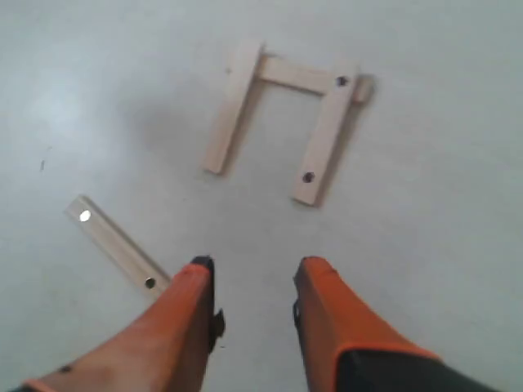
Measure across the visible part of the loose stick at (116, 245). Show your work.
True size ≈ 2.0 cm
Opposite edges: (108, 255), (127, 235)
Size in pixels = √((127 - 108)² + (255 - 235)²) = 28 px
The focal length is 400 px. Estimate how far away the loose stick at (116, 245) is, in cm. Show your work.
Distance from the camera = focal length × true size / size in pixels = 400 × 2.0 / 28 = 28.6 cm
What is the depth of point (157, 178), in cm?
31.3
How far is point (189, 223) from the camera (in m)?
0.300
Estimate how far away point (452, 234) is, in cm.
26.0
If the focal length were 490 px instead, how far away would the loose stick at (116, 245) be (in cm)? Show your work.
Distance from the camera = focal length × true size / size in pixels = 490 × 2.0 / 28 = 35.0 cm
